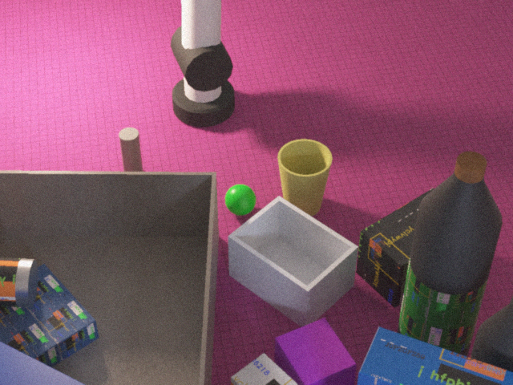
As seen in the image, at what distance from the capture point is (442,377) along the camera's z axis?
0.901 meters

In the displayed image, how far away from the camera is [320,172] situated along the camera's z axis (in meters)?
1.273

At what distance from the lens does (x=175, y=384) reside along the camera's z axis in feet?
3.750

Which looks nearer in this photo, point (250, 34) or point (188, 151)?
point (188, 151)

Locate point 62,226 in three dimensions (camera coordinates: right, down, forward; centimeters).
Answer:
(-26.1, 4.6, 129.7)

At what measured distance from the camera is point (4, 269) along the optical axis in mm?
1146

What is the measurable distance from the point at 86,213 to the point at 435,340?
48.4 cm

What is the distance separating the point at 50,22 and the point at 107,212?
0.527 meters

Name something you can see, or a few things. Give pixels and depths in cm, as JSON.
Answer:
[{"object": "cup", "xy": [304, 164], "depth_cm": 134.0}, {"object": "ball", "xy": [240, 200], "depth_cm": 131.1}]

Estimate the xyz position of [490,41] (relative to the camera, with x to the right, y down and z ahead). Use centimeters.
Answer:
(39.4, -25.4, 162.6)

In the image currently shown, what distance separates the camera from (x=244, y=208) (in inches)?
51.82

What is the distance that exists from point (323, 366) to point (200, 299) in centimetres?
20.6

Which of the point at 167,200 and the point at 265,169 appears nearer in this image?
the point at 167,200

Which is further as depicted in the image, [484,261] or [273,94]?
[273,94]

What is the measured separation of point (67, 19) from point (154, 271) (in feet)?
1.972

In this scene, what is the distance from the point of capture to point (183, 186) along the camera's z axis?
1241 mm

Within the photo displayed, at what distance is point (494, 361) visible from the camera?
93.9cm

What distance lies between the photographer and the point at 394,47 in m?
1.613
